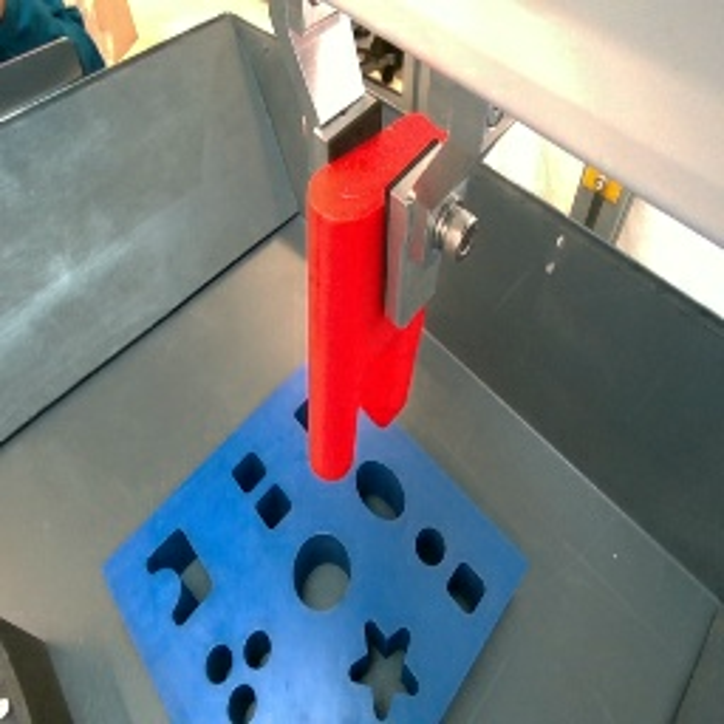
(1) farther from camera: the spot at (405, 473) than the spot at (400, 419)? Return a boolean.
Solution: False
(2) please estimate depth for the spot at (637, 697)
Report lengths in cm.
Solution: 32.4 centimeters.
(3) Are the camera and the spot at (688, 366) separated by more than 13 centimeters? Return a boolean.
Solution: True
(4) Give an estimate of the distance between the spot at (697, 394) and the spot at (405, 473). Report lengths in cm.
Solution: 22.0 centimeters.
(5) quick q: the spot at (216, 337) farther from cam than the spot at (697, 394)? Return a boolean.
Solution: True
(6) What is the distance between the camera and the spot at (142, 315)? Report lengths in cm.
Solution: 50.3 centimeters.
